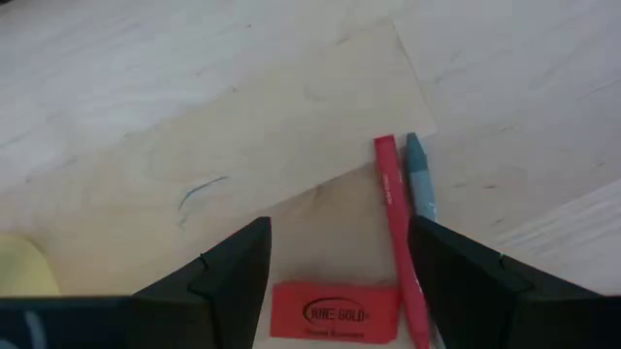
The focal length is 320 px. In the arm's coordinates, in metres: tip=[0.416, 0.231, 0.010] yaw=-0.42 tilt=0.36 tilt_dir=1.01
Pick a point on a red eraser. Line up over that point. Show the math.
Red eraser: at (334, 312)
Where the gripper would land: (337, 226)
Error right in the image ~ -0.001 m
Error up in the image ~ -0.034 m
Image right, in the arm's axes = (cos(yaw), sin(yaw)) = (cos(-0.42), sin(-0.42)) = (0.913, -0.408)
Image up, in the arm's axes = (-sin(yaw), cos(yaw)) = (0.408, 0.913)
Move = error right * image right + error up * image up = -0.001 * (0.913, -0.408) + (-0.034) * (0.408, 0.913) = (-0.015, -0.031) m
New position = tip + move = (0.416, 0.231) + (-0.015, -0.031) = (0.401, 0.200) m
Length of the move = sqrt((-0.015)**2 + (-0.031)**2) = 0.034 m
Lined up already (within 0.02 m)? 0.034 >= 0.02, so no
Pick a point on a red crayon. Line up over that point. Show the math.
Red crayon: at (394, 233)
Where the gripper would land: (337, 226)
Error right in the image ~ 0.022 m
Error up in the image ~ -0.003 m
Image right, in the arm's axes = (cos(yaw), sin(yaw)) = (cos(-0.42), sin(-0.42)) = (0.913, -0.408)
Image up, in the arm's axes = (-sin(yaw), cos(yaw)) = (0.408, 0.913)
Move = error right * image right + error up * image up = 0.022 * (0.913, -0.408) + (-0.003) * (0.408, 0.913) = (0.019, -0.012) m
New position = tip + move = (0.416, 0.231) + (0.019, -0.012) = (0.435, 0.219) m
Length of the move = sqrt(0.019**2 + (-0.012)**2) = 0.022 m
Lined up already (within 0.02 m)? 0.022 >= 0.02, so no
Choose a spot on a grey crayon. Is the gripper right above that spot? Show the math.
Grey crayon: at (418, 179)
Where the gripper would land: (337, 226)
Error right in the image ~ 0.030 m
Error up in the image ~ 0.018 m
Image right, in the arm's axes = (cos(yaw), sin(yaw)) = (cos(-0.42), sin(-0.42)) = (0.913, -0.408)
Image up, in the arm's axes = (-sin(yaw), cos(yaw)) = (0.408, 0.913)
Move = error right * image right + error up * image up = 0.030 * (0.913, -0.408) + 0.018 * (0.408, 0.913) = (0.035, 0.004) m
New position = tip + move = (0.416, 0.231) + (0.035, 0.004) = (0.451, 0.235) m
Length of the move = sqrt(0.035**2 + 0.004**2) = 0.035 m
Lined up (within 0.02 m)? 0.035 >= 0.02, so no
